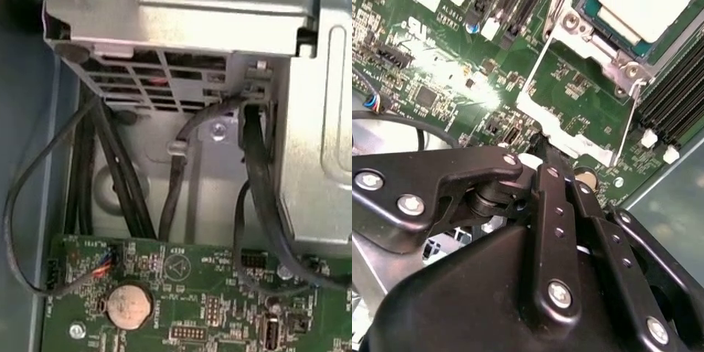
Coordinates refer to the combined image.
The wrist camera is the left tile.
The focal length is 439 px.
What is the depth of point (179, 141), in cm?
21.9
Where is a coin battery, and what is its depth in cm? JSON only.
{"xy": [129, 303], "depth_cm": 19.9}
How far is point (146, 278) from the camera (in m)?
0.206
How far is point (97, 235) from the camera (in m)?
0.224
